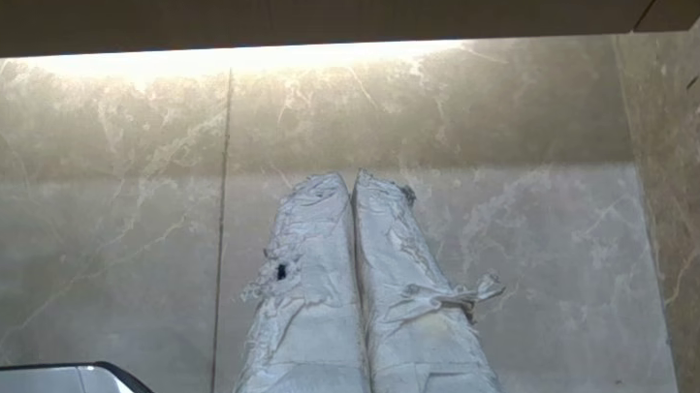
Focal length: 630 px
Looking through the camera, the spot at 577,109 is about 90.7 cm away.
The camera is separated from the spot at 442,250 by 82.8 cm.
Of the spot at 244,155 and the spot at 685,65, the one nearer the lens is the spot at 685,65.
